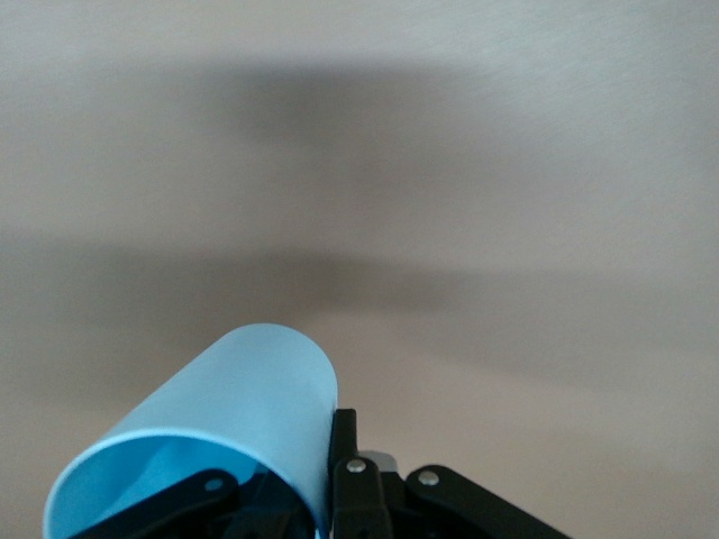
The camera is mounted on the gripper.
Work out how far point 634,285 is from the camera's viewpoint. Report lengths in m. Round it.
The camera is 0.24 m from point 634,285.
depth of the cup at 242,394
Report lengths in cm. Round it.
Somewhere near 12 cm.
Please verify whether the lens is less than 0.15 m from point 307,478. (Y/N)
Y
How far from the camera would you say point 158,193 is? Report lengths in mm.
Approximately 250 mm.
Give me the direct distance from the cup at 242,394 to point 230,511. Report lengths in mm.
It's about 29 mm.
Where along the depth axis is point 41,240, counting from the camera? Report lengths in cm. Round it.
27 cm from the camera.
